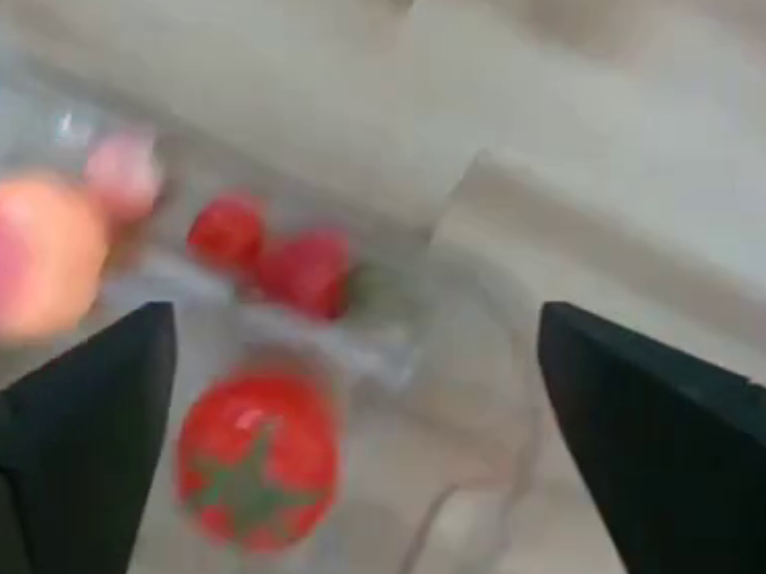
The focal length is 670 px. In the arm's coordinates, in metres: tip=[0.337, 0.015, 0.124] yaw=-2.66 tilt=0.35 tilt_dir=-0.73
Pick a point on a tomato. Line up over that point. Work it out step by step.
Tomato: pixel (257, 456)
Where the gripper would land: (390, 256)
Gap right in the image ≈ -0.038 m
Gap up in the image ≈ -0.055 m
Image right, in the arm's axes = (cos(yaw), sin(yaw)) = (cos(-2.66), sin(-2.66)) = (-0.886, -0.463)
Image up, in the arm's axes = (-sin(yaw), cos(yaw)) = (0.463, -0.886)
Move = gap right · image right + gap up · image up = -0.038 · (-0.886, -0.463) + (-0.055) · (0.463, -0.886) = (0.008, 0.066) m
Target = tip + move = (0.337, 0.015) + (0.008, 0.066) = (0.345, 0.081) m
Length of the move = √(0.008² + 0.066²) = 0.066 m
Already lined up (within 0.02 m)? 0.066 ≥ 0.02, so no
